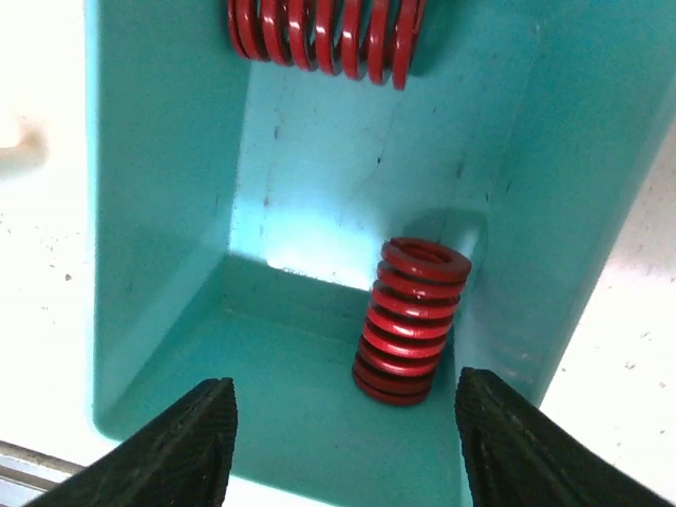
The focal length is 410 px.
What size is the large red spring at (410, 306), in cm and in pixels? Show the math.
True size ≈ 5.7 cm
Opposite edges: (380, 399), (431, 242)
Size in the image = √((431 - 380)² + (399 - 242)²) = 165 px
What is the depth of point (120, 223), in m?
0.098
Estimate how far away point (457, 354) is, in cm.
14.8
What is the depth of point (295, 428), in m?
0.128
